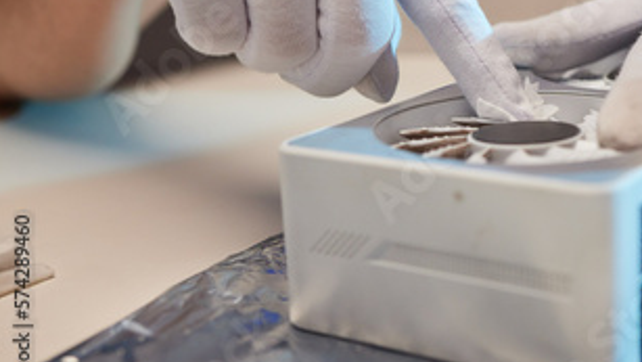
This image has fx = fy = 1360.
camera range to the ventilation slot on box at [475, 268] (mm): 431
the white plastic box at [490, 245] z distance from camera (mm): 426
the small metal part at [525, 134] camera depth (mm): 483
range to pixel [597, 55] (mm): 583
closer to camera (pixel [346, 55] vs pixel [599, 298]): pixel [599, 298]
